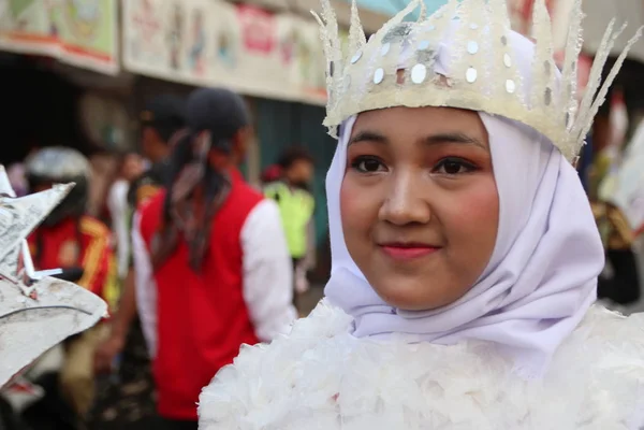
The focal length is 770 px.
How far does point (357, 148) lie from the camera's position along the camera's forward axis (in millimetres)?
1422

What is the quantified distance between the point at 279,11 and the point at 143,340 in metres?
5.06

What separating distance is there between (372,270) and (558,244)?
33 centimetres

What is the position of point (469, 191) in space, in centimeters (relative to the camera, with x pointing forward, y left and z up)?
(131, -25, 4)

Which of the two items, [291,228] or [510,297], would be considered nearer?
[510,297]

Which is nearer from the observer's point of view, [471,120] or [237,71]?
[471,120]

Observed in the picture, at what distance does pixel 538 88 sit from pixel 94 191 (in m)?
5.59

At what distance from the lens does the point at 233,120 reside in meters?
3.11

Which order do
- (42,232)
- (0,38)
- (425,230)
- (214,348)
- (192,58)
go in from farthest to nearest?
(192,58) → (0,38) → (42,232) → (214,348) → (425,230)

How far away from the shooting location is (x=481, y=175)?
1.33 metres

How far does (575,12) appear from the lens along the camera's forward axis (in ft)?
4.95

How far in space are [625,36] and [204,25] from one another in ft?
13.6

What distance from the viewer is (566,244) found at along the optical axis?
4.55ft

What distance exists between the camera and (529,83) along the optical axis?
1413mm

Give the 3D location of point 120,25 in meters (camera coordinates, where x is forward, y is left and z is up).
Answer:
(5.93, 1.55, 1.46)

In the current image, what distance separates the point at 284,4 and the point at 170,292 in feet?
17.6

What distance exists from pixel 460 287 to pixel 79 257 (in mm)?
2827

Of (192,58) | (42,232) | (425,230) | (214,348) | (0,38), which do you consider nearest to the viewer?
(425,230)

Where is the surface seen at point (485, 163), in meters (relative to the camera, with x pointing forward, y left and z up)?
(1.33, -0.28, 0.09)

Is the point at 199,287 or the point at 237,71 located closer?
the point at 199,287

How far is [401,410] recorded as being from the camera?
1319 millimetres

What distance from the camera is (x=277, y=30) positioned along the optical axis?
26.2 feet

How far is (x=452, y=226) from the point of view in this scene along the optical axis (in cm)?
130
